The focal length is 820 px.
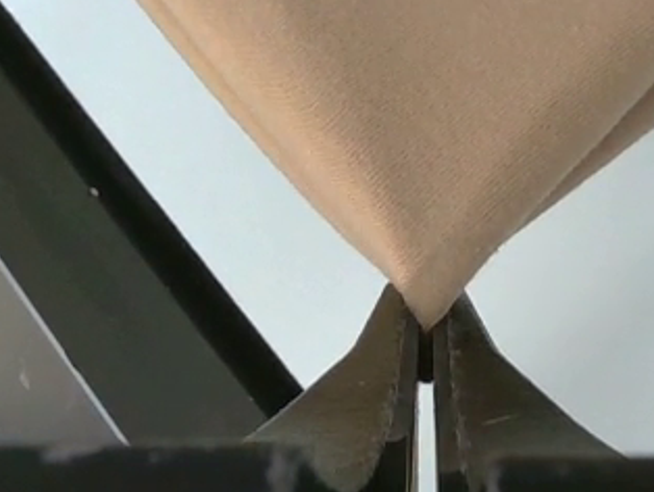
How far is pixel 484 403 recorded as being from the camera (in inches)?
3.53

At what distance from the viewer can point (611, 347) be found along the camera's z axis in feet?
0.839

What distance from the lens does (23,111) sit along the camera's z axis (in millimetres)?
483

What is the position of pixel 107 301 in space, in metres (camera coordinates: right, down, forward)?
(-0.121, 0.030, 0.469)

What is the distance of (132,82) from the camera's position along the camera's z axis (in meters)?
0.408

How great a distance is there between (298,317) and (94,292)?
0.544 ft

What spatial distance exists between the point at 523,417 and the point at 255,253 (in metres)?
0.292

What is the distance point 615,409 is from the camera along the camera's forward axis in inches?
10.23

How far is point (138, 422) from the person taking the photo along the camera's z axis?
472 millimetres

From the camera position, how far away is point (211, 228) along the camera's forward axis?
39.1 centimetres

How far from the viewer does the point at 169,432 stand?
45.2cm

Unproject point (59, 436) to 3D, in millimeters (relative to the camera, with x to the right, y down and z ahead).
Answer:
(-171, 122, 544)

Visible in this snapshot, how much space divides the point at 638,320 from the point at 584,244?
0.098 ft

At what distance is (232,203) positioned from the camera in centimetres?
37.6

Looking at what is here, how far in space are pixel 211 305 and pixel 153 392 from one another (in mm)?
74

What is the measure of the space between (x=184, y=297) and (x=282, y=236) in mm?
90

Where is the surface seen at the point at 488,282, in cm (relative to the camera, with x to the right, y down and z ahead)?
(6.0, 1.2, 28.5)
